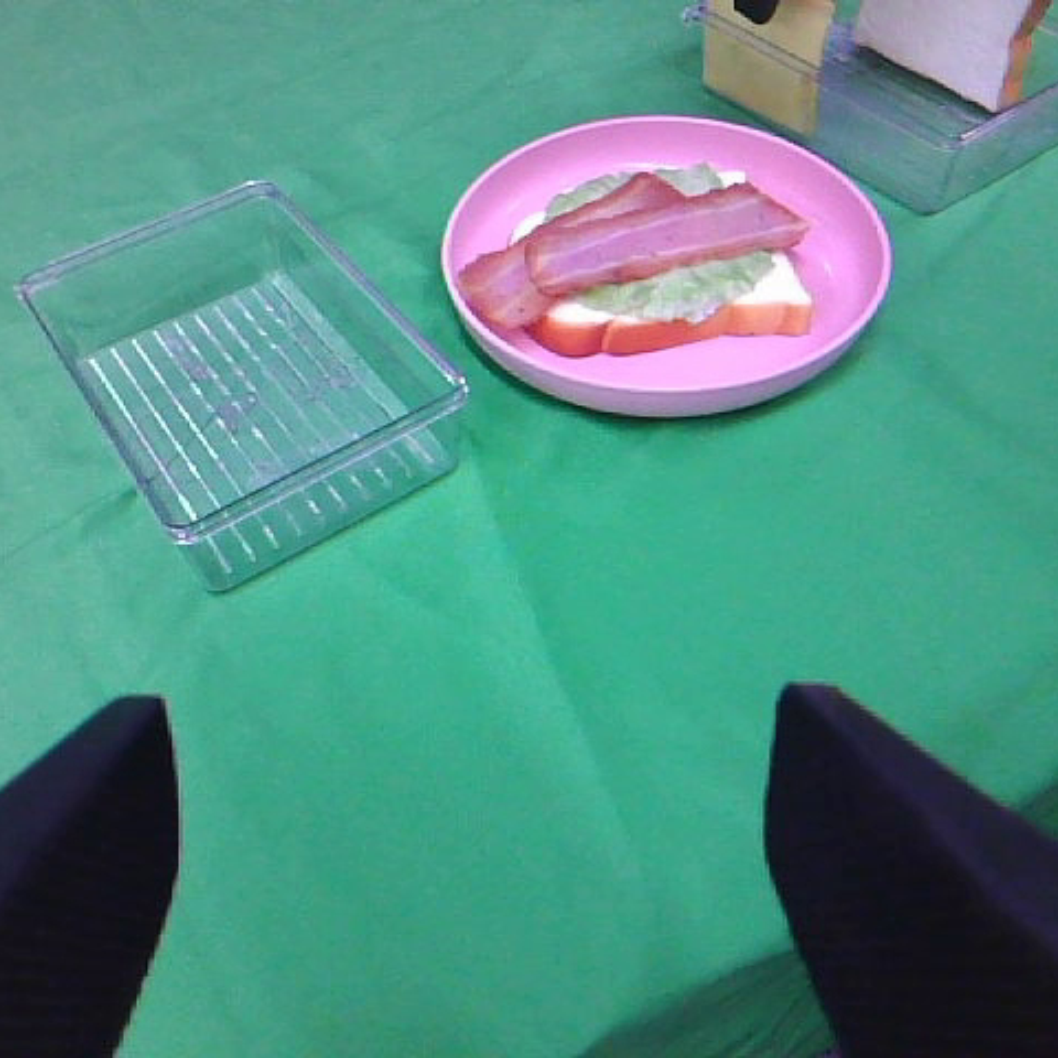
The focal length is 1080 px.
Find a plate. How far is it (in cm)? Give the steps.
Position in the image: (715, 375)
Opposite edges: (441, 265), (889, 265)
Size in the image = 889 − 441 = 448 px
Physical size ≈ 20.8 cm
Distance = focal length × physical size ÷ size in the image = 1080 × 20.8 ÷ 448 = 50.1 cm
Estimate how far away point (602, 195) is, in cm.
55.2
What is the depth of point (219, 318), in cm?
55.5
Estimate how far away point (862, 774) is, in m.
0.096
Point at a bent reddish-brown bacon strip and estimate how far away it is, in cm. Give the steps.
Position in the image: (728, 221)
Opposite edges: (528, 266), (791, 209)
Size in the image = √((791 − 528)² + (266 − 209)²) = 269 px
Physical size ≈ 13.3 cm
Distance = focal length × physical size ÷ size in the image = 1080 × 13.3 ÷ 269 = 53.4 cm
